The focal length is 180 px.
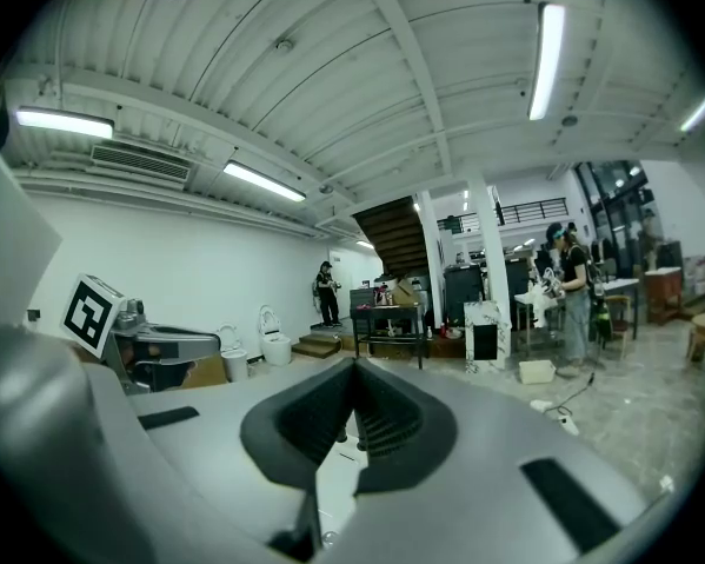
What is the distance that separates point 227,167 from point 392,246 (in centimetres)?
347.6

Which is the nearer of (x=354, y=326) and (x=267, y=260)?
(x=354, y=326)

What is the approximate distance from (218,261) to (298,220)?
1.95 metres

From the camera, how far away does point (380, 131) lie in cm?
159.8

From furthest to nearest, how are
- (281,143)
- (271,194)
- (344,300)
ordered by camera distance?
(344,300)
(271,194)
(281,143)

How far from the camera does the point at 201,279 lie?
217.9 centimetres

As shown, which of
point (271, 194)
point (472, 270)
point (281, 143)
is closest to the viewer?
point (281, 143)

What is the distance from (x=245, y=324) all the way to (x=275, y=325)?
53.5 centimetres

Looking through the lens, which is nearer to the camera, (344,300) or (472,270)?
(472,270)

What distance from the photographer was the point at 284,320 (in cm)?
335.2

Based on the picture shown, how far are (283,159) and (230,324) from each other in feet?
7.69

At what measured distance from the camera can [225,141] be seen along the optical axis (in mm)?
1368

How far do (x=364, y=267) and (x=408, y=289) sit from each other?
11.828 ft

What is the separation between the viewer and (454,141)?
1.70 meters

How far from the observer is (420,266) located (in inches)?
166.53

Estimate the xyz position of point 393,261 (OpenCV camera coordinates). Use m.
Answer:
(1.057, -0.511, 4.455)

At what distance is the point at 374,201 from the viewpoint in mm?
2861

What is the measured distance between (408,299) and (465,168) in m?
2.12

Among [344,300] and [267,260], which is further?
[344,300]

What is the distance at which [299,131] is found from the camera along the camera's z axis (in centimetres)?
149.5

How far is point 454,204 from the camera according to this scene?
659.4 centimetres

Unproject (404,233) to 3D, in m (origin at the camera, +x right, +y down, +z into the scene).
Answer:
(1.109, -1.030, 3.626)

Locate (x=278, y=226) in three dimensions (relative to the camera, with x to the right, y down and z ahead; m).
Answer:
(-1.442, -1.067, 3.203)
